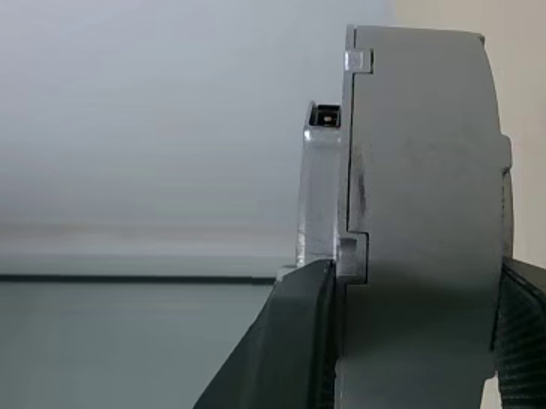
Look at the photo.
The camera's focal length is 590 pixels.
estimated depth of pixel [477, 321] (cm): 9
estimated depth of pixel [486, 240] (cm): 9
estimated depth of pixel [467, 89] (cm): 10
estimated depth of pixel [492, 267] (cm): 8
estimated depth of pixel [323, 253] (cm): 10
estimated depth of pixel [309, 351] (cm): 7
